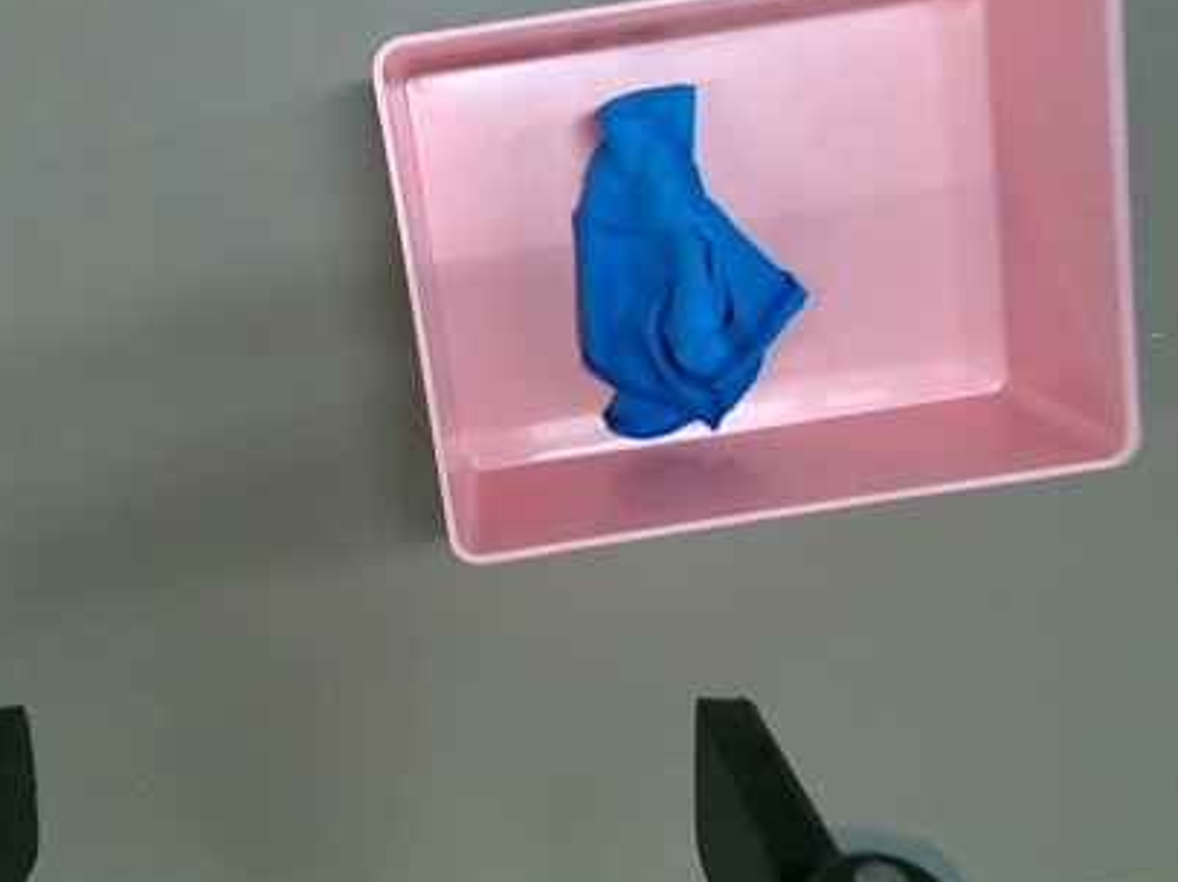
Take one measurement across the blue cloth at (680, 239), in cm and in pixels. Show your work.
Real size ≈ 17.6 cm
Edge pixels: (657, 88), (710, 426)
Size in the image = √((710 - 657)² + (426 - 88)²) = 342 px
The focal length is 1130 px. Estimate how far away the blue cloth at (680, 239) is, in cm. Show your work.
Distance from the camera = focal length × real size / size in the image = 1130 × 17.6 / 342 = 58.2 cm
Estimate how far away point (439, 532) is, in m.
0.624
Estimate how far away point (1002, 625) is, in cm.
63.6
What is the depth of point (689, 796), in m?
0.657
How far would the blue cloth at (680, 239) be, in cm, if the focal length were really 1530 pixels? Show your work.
Distance from the camera = focal length × real size / size in the image = 1530 × 17.6 / 342 = 78.7 cm
